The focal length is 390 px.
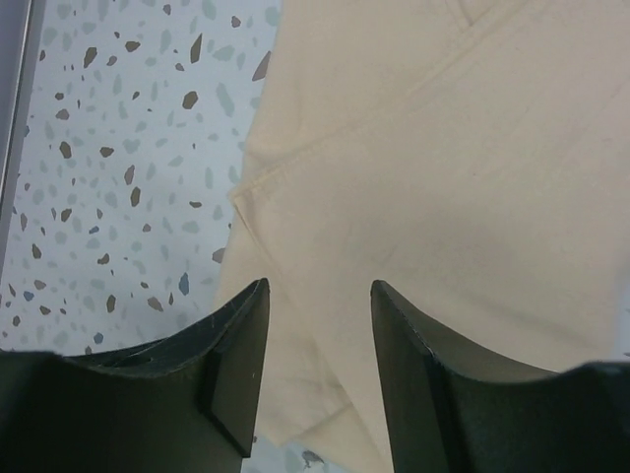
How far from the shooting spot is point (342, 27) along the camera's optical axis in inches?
11.70

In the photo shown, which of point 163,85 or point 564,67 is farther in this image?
point 163,85

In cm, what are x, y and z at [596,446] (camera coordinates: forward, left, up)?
(3.3, -2.4, -1.8)

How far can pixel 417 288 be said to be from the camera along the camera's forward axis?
0.785ft

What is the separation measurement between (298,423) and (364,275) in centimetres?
11.6

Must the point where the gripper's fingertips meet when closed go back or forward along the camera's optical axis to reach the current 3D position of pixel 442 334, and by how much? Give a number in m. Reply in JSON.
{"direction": "back", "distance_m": 0.057}

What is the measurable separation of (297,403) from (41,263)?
36.7 cm

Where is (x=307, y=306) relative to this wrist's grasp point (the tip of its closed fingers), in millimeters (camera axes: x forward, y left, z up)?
(117, 9, -26)

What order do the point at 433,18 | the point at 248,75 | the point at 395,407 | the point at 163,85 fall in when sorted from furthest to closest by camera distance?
the point at 163,85 > the point at 248,75 > the point at 433,18 > the point at 395,407

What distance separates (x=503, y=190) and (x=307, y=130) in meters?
0.150

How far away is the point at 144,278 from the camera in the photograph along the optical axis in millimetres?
389

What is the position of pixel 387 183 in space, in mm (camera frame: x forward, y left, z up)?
(257, -43, 39)

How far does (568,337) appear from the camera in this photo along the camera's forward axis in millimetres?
214

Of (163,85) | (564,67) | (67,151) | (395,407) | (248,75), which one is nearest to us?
(395,407)

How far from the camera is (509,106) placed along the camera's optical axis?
0.242 meters

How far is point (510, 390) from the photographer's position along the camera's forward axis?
44mm

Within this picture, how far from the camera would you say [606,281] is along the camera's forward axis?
21.0cm

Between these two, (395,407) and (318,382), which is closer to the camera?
(395,407)

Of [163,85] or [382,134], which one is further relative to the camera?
[163,85]

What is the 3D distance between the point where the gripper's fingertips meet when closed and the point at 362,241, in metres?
0.110

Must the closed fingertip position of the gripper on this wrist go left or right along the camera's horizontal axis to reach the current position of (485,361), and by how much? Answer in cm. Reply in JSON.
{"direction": "right", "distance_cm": 3.2}

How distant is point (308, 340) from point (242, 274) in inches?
2.76

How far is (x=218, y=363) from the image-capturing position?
78mm

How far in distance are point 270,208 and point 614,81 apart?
224mm

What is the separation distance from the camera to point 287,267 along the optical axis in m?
0.273

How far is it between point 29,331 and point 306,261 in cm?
40.9

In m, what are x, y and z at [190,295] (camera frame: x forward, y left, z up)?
(0.369, 0.127, -0.050)
